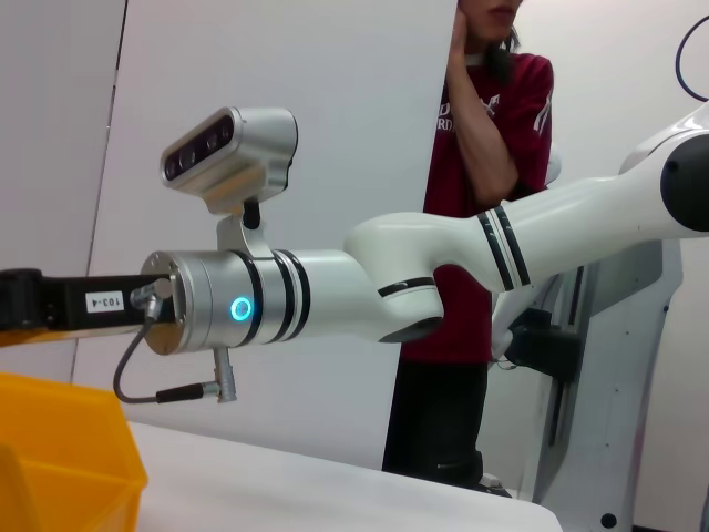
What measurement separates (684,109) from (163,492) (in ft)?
8.552

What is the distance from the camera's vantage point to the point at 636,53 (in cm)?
262.3

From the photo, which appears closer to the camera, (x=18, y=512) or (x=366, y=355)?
(x=18, y=512)

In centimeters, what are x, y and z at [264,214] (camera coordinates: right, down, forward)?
(-10.3, -6.8, 83.5)

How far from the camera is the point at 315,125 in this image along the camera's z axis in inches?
32.71

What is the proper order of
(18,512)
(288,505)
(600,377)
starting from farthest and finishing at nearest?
(600,377) > (288,505) > (18,512)

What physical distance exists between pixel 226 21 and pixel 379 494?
1.918 ft

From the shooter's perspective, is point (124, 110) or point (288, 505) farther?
point (124, 110)

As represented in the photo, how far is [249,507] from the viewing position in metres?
0.632

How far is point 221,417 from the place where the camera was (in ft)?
2.766

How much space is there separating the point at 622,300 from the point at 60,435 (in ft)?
5.754

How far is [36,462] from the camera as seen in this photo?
19.48 inches

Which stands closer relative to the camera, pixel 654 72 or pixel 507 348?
pixel 507 348

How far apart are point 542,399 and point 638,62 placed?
1419 mm

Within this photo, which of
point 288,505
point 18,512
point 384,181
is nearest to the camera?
point 18,512

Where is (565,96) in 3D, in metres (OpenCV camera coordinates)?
(0.851, -0.672, 2.652)

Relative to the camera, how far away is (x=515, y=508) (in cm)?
74.4

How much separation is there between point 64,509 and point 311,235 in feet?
1.430

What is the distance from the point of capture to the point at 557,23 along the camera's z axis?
2635 mm

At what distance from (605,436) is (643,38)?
1572 millimetres

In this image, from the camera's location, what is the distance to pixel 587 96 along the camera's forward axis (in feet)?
8.680

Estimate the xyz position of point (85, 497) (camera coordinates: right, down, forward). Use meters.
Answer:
(-0.187, 0.163, 0.487)

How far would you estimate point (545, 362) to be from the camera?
76.83 inches
